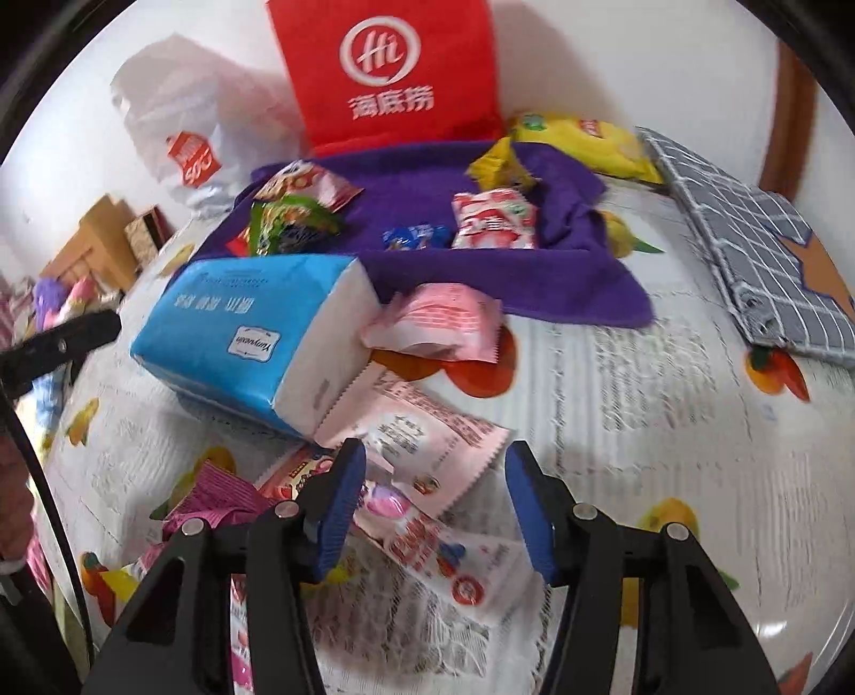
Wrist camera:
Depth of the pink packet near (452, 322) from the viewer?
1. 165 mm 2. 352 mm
1. 165 mm

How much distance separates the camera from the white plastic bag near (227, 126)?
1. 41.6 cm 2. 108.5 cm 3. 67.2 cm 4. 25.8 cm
4. 25.8 cm

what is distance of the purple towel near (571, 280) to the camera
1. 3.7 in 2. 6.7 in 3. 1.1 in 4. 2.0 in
2. 6.7 in

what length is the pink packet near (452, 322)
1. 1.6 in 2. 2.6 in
2. 2.6 in

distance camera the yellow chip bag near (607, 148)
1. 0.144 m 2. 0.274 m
2. 0.274 m

